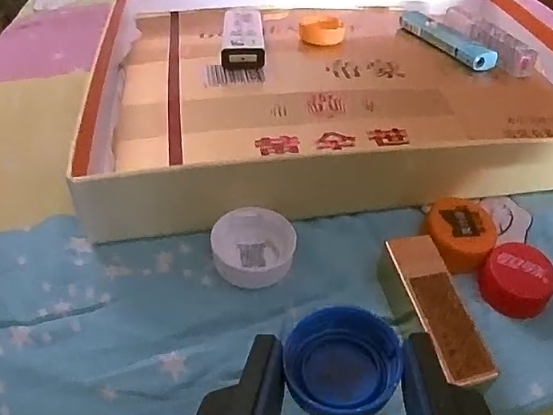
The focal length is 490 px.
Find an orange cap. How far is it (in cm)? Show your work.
Location: (462, 230)
Edge pixels: (442, 198), (482, 263)
Apparent span = sqrt((482 - 442)^2 + (263 - 198)^2) = 76 px
Physical span ≈ 3.1 cm
Depth = focal length * physical span / apparent span = 490 * 3.1 / 76 = 20.0 cm
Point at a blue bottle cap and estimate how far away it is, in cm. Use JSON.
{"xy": [342, 360], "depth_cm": 12.5}
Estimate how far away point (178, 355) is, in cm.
14.6
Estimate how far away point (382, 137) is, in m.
0.241
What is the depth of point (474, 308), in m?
0.176
